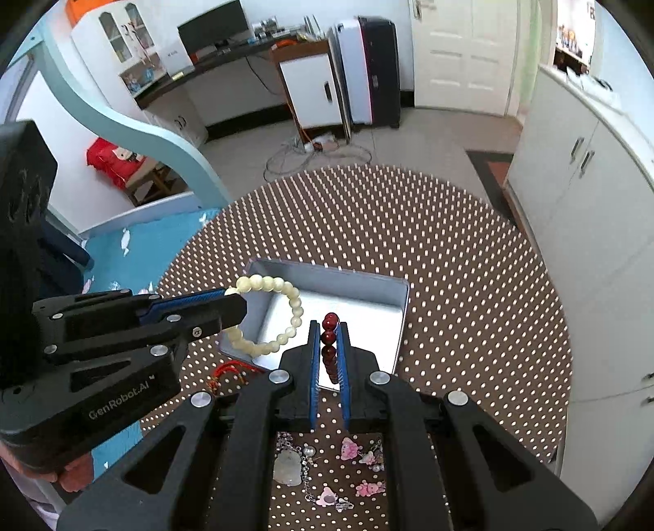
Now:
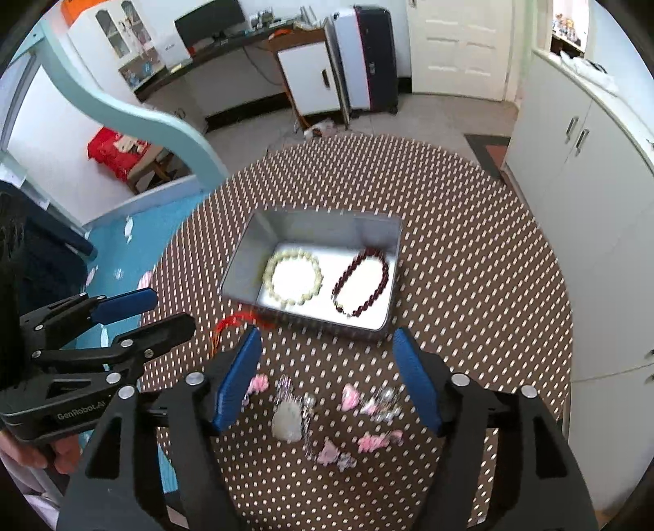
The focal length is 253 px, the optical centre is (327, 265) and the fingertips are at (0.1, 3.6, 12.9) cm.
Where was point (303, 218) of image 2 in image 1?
[304, 271]
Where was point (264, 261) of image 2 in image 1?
[261, 316]
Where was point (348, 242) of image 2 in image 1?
[352, 295]
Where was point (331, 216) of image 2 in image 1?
[333, 271]
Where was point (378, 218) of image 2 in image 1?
[383, 277]
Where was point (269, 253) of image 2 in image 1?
[267, 302]
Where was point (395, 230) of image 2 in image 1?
[400, 288]
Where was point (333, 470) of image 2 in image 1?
[331, 511]
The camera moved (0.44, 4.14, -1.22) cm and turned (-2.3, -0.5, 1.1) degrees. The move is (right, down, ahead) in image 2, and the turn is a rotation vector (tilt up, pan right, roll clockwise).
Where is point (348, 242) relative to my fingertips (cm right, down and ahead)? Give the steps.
In image 1: (352, 295)
Lens distortion: small
Without the rotation = (352, 295) rotated by (2.3, 0.5, -1.1) degrees = (355, 284)
Shift in y = 284 - 242 = 42 px
Pixels from centre = 284 - 265 = 19 px
Depth = (focal length * move down - pixels from centre * move ahead) / shift = (253 * 4.14 - 19 * (-1.22)) / 42 = (1047.42 - (-23.18)) / 42 = 1070.6 / 42 = 25.5 cm
Right of the camera = (x - centre x) * depth / focal length = (348 - 327) * 25.5 / 253 = 2.1 cm
Down from the camera = (y - centre y) * depth / focal length = (242 - 265) * 25.5 / 253 = -2.3 cm
From the fingertips = (right, down, depth) - fingertips = (2.1, -2.3, 25.5) - (0.1, 3.6, 12.9) = (2.0, -5.9, 12.6) cm
Would closing now pinch that exact spot? no
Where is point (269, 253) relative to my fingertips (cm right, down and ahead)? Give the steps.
In image 1: (267, 302)
Lens distortion: small
Without the rotation = (267, 302) rotated by (2.3, 0.5, -1.1) degrees = (270, 293)
Shift in y = 293 - 253 = 40 px
Pixels from centre = 293 - 265 = 28 px
Depth = (focal length * move down - pixels from centre * move ahead) / shift = (253 * 4.14 - 28 * (-1.22)) / 40 = (1047.42 - (-34.16)) / 40 = 1081.58 / 40 = 27.0 cm
Right of the camera ≈ -6.4 cm
Down from the camera ≈ -1.3 cm
From the fingertips = (right, down, depth) - fingertips = (-6.4, -1.3, 27.0) - (0.1, 3.6, 12.9) = (-6.5, -4.9, 14.1) cm
Would closing now pinch that exact spot? no
